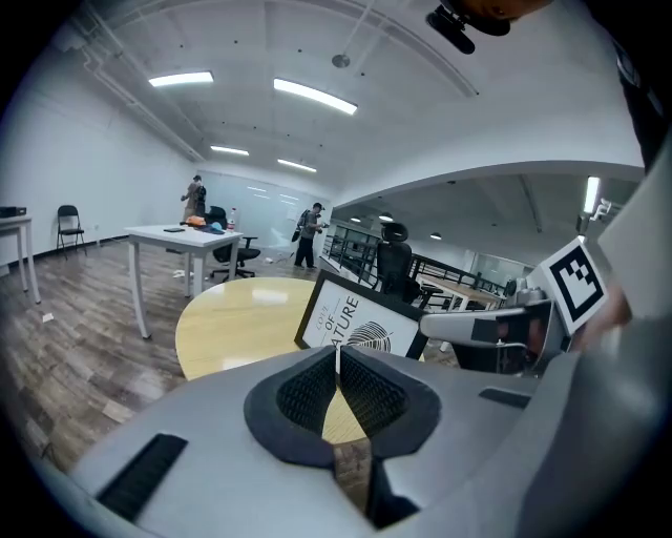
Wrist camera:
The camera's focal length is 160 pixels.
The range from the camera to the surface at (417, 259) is 7.2 ft.
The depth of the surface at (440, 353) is 5.2 ft.
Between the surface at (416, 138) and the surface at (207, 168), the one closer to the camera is the surface at (416, 138).
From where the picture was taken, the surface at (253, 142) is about 13.8 ft away.
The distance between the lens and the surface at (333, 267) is 15.7 ft.
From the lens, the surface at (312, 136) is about 12.4 ft away.
